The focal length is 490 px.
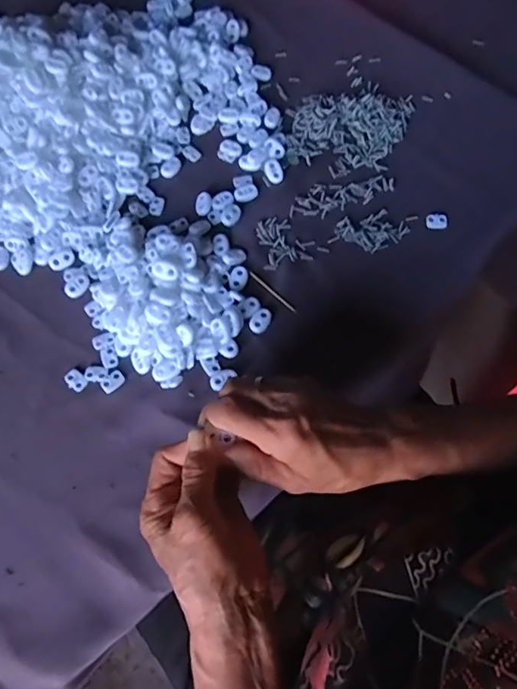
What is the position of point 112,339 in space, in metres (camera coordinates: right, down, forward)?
(-0.122, -0.004, 0.410)

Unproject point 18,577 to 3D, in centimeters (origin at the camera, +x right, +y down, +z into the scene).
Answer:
(-17.1, 16.6, 34.8)

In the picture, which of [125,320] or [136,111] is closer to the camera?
[125,320]

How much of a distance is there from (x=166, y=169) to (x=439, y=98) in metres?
0.292

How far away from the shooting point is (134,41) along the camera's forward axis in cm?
50.8

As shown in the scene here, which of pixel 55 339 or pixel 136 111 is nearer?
pixel 55 339

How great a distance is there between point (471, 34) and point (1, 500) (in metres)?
0.687

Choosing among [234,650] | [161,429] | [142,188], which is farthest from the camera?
[142,188]

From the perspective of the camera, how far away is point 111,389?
396 millimetres

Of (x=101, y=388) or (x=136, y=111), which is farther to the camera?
(x=136, y=111)

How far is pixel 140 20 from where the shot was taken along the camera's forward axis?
1.774 feet

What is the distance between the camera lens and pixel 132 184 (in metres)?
0.462

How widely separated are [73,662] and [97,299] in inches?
10.55

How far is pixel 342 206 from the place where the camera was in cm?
45.9

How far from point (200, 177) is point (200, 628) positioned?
38.0 cm

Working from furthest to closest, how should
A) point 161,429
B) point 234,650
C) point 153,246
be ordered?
point 153,246
point 161,429
point 234,650

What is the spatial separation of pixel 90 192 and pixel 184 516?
318 mm

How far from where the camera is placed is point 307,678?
0.283m

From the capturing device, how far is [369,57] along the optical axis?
1.732 ft

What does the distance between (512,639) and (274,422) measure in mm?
154

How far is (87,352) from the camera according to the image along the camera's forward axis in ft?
1.343

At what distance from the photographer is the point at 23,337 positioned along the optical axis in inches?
16.51

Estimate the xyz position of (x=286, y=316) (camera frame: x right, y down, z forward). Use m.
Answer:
(0.024, -0.024, 0.418)
